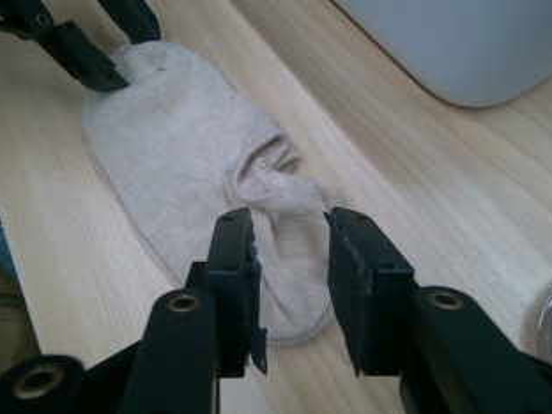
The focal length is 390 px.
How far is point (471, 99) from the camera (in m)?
0.177
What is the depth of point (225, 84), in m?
0.208
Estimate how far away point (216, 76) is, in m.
0.210
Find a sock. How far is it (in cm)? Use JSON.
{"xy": [193, 154], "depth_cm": 19.5}
